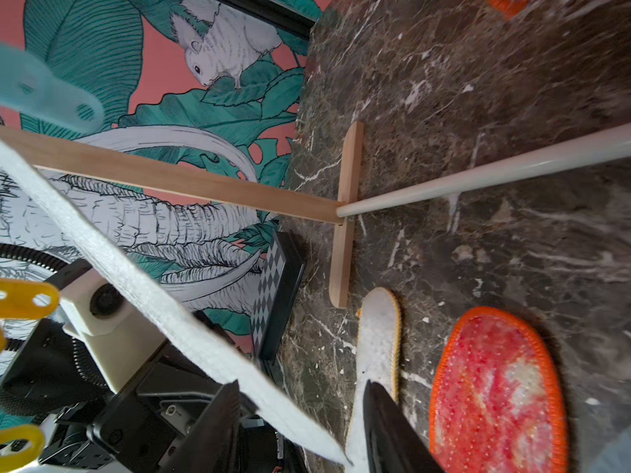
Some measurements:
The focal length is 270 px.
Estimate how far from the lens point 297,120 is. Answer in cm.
About 61.5 centimeters.

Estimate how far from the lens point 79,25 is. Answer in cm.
About 48.5 centimeters.

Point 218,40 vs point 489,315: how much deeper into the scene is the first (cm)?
About 41.2 centimeters.

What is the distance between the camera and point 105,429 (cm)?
About 14.7 centimeters.

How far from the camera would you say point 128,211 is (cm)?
About 56.3 centimeters.

